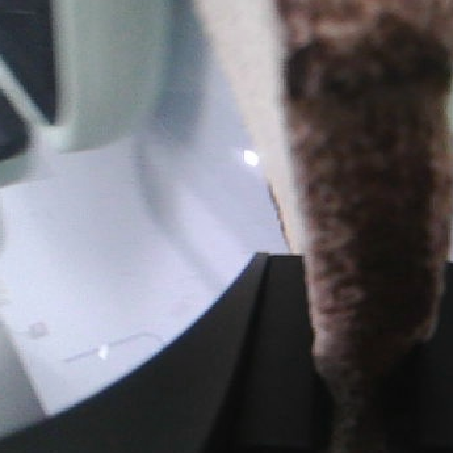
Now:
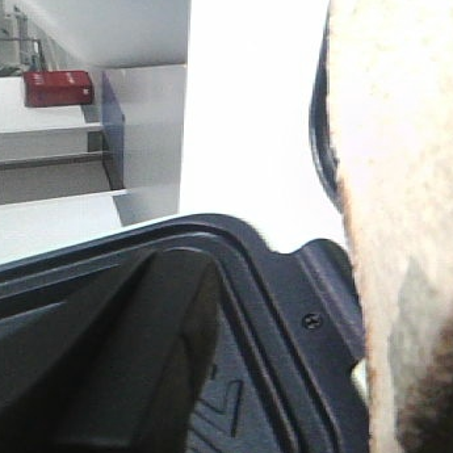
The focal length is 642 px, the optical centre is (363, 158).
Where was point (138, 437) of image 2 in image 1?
out of view
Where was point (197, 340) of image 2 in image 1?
on the gripper
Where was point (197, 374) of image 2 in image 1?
on the gripper
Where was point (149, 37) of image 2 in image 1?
out of view
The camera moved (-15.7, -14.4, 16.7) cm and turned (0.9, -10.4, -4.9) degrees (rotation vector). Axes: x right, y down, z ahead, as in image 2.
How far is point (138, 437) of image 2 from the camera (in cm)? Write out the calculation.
Same point in image 1: out of view, so can't triangulate
Depth by eye ≈ 7.4 cm
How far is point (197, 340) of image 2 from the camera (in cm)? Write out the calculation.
Same point in image 1: it moves with the camera, so can't triangulate
Depth by eye ≈ 10.2 cm
